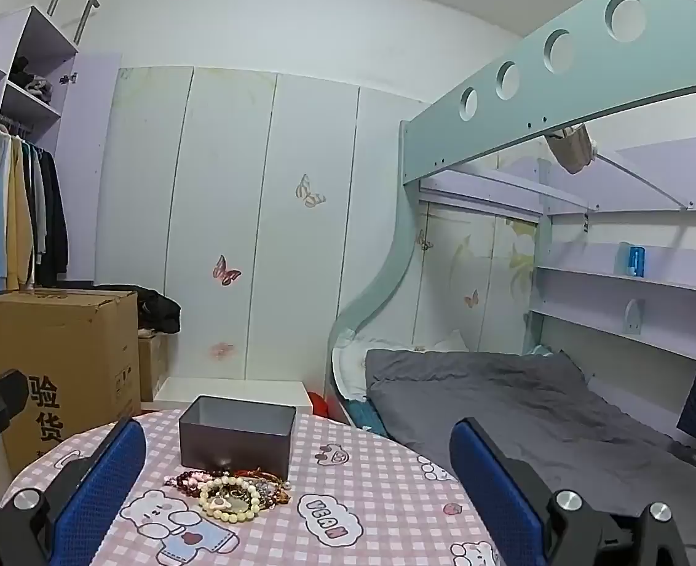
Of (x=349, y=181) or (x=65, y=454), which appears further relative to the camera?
(x=349, y=181)

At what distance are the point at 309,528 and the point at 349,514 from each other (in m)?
0.053

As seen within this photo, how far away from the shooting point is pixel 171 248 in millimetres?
1538

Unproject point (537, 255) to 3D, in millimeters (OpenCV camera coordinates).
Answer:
(1091, -171, 1988)

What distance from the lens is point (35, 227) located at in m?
1.079

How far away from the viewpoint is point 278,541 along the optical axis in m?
0.309

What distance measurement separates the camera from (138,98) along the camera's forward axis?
4.702 ft

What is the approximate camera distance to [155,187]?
1.496m

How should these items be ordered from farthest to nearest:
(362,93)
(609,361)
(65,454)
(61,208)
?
(362,93)
(609,361)
(61,208)
(65,454)

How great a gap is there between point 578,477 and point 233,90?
1941 millimetres

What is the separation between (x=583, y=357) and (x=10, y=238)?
2.499 meters

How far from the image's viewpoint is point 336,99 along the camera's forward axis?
1677 mm

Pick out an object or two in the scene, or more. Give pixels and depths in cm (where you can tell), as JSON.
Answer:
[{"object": "cardboard box", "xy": [63, 353], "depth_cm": 81.6}, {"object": "grey blanket", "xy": [574, 422], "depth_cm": 108.7}, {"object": "grey metal box", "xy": [235, 443], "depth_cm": 41.6}, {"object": "cream bead bracelet", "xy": [230, 498]}]

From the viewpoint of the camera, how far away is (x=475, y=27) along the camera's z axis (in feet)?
6.125

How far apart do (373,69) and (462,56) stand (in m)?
0.591

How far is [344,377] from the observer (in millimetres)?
1551

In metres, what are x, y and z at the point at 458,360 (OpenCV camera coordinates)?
(0.475, 0.318, 1.551)

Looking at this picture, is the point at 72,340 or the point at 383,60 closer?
the point at 72,340
